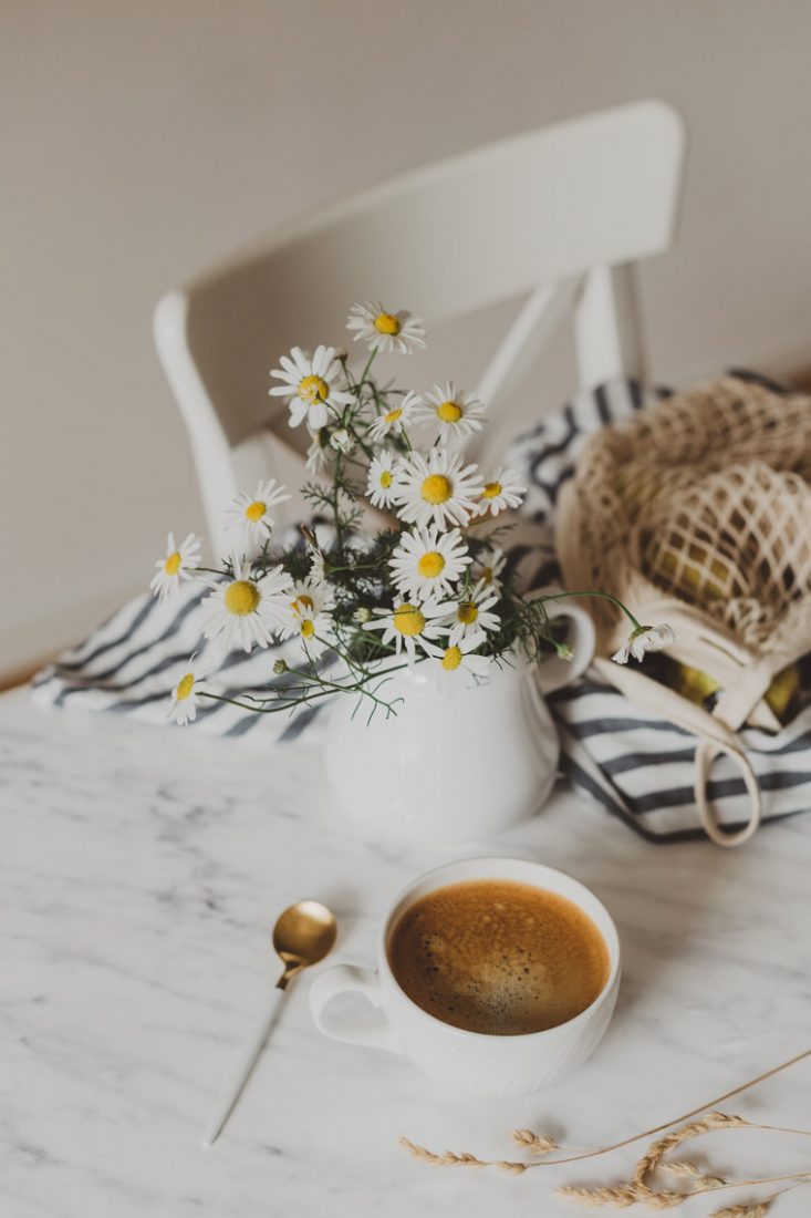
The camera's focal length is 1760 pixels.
How long is the white ceramic pitcher please? Use cm. Roughly is fine. Just the number. 13
is the white coffee cup thinner than 3.6 cm across
Return a boolean. false
I want to know how far the white ceramic pitcher at [451, 750] is from the bouquet of daisies at [360, 564]. Use cm. Roughly is fine. Just the number. 10
